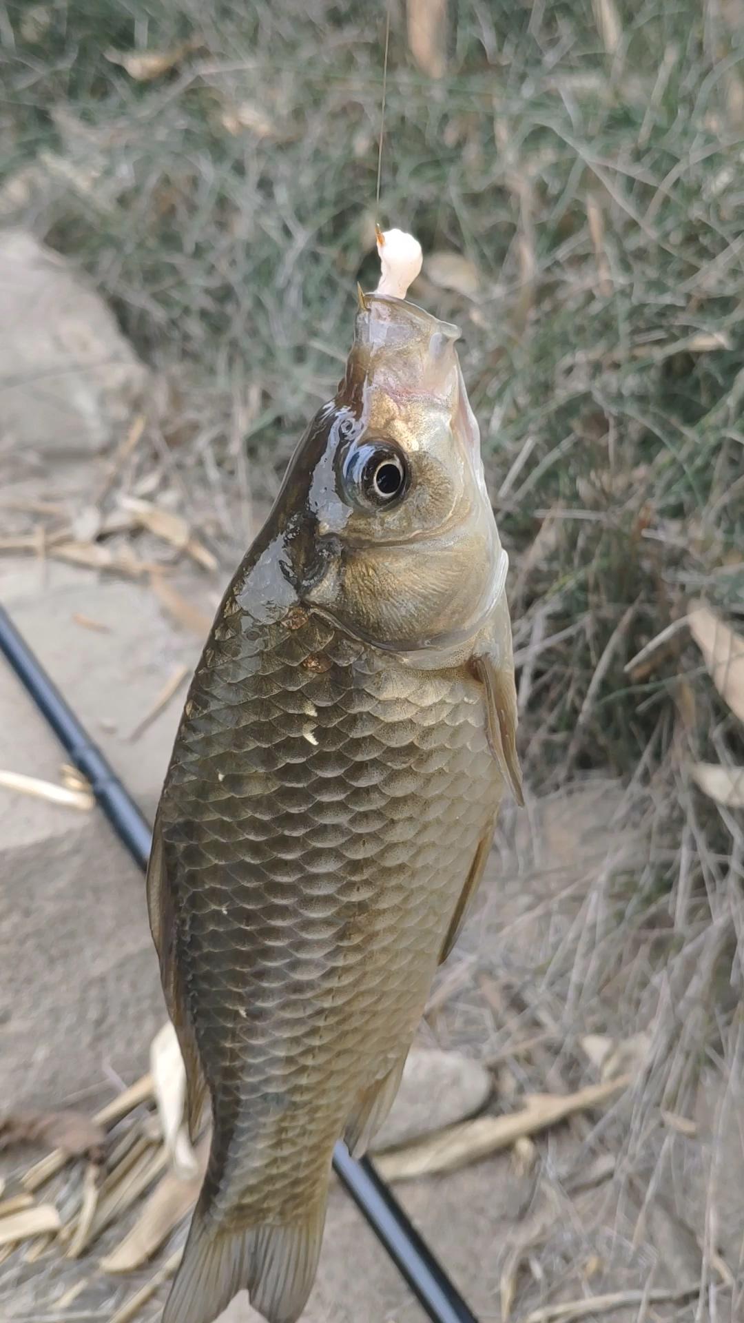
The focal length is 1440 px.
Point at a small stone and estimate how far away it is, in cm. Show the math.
Position in the image: (433, 1095)
Edge pixels: (372, 1146), (477, 1061)
Apparent size = sqrt((477 - 372)^2 + (1146 - 1061)^2) = 135 px
Real size: about 3.5 cm
Depth = focal length * real size / apparent size = 1440 * 3.5 / 135 = 37.3 cm
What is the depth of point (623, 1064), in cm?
38.3
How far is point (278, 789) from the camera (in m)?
0.229
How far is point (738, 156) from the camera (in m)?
0.455
